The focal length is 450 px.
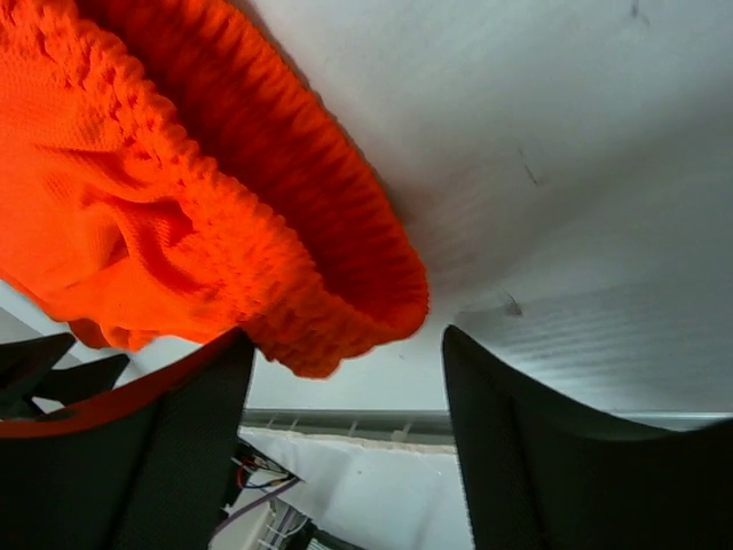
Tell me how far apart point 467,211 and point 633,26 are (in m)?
0.05

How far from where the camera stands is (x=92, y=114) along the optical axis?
0.12 m

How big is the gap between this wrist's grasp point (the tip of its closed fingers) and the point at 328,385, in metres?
0.12

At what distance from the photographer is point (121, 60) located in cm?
10.1

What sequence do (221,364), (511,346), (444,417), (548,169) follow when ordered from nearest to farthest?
1. (548,169)
2. (221,364)
3. (511,346)
4. (444,417)

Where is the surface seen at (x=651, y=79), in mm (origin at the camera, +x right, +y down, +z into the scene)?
(45, -32, 71)

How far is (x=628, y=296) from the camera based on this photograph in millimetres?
106

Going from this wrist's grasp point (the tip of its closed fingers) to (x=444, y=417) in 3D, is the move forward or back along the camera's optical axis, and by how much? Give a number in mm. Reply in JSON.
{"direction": "forward", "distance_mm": 66}

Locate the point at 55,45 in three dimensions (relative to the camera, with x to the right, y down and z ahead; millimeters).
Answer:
(-74, -57, 106)

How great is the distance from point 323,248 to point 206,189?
34mm

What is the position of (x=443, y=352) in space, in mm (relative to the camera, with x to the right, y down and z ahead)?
(24, 22, 143)

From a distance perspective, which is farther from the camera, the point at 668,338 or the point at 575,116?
the point at 668,338

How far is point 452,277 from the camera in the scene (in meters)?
0.13

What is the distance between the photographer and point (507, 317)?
134 millimetres

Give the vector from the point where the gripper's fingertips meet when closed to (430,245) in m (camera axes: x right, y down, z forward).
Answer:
(0.024, -0.027, -0.024)

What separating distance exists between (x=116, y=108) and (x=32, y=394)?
17.26 inches

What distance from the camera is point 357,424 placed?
29.1cm

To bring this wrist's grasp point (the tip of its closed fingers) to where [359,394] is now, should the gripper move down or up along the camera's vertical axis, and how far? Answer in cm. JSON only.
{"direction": "down", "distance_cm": 4.5}

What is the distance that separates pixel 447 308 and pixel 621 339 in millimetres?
50

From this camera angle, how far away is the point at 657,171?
81 millimetres

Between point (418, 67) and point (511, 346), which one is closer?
point (418, 67)

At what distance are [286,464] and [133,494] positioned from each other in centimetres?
44.7

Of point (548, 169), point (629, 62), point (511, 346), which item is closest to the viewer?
point (629, 62)

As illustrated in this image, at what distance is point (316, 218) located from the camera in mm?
122

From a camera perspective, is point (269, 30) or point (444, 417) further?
point (444, 417)

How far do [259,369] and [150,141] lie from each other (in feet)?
0.68

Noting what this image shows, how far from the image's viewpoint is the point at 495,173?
9.7 centimetres
